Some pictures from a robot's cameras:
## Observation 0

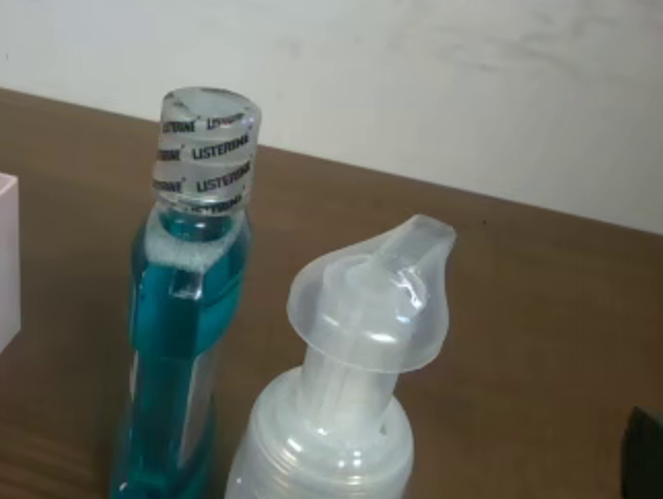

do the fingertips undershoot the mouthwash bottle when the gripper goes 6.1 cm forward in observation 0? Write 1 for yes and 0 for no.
1
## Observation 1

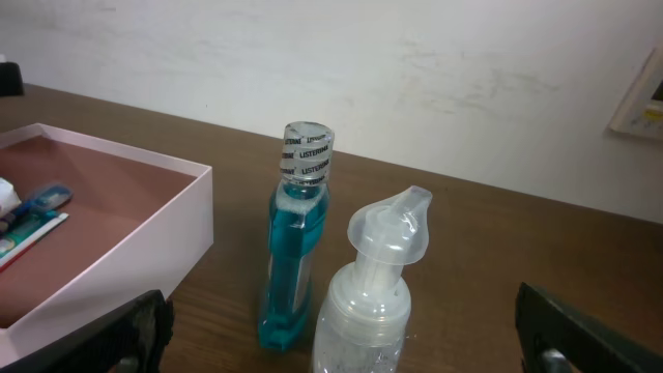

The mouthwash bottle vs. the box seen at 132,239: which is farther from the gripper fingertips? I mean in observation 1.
box
